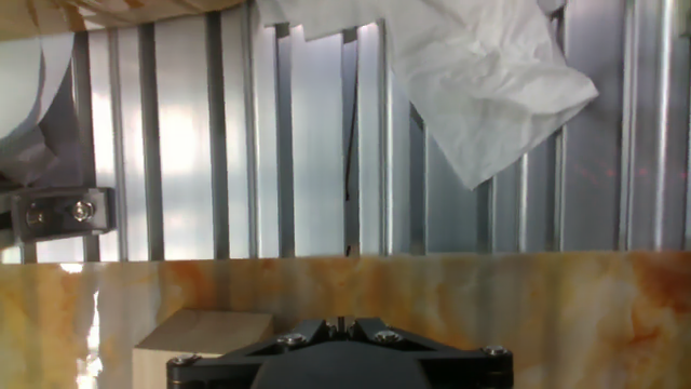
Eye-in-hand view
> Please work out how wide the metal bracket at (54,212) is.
Maybe 2.8 cm.
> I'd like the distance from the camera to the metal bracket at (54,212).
Roughly 28.2 cm.
